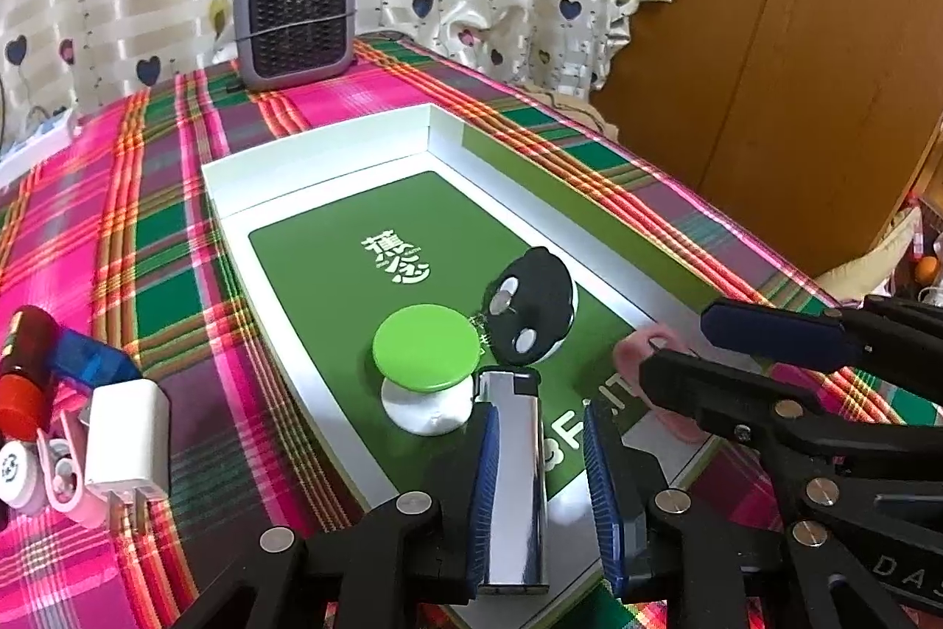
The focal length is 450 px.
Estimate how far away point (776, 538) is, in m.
0.068
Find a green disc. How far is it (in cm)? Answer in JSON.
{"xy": [425, 347], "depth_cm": 13.5}
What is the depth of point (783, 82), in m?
0.703
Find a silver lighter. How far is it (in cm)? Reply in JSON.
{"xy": [519, 500], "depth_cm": 12.6}
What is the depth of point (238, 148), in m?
0.266
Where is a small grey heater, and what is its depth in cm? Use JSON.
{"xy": [294, 1], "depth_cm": 29.8}
